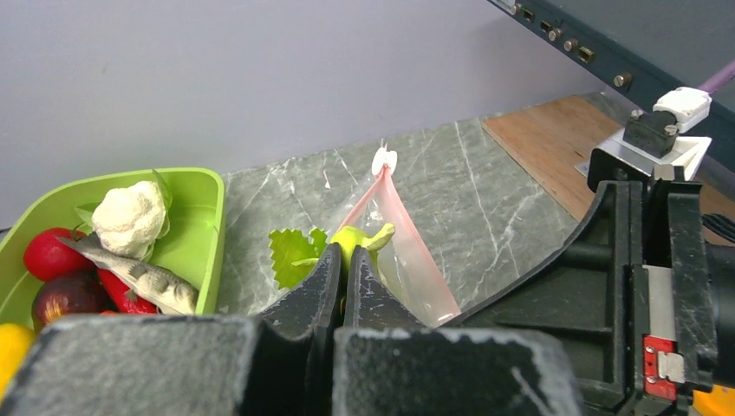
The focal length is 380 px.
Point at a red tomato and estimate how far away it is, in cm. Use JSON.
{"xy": [52, 260], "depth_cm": 46.4}
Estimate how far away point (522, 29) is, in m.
0.62
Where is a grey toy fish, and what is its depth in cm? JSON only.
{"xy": [152, 281], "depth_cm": 44.8}
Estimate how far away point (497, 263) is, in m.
0.51
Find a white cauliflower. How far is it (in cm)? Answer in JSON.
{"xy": [128, 217], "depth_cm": 49.4}
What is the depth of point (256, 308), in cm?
48.5
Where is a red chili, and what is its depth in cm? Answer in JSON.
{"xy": [113, 286], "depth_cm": 46.1}
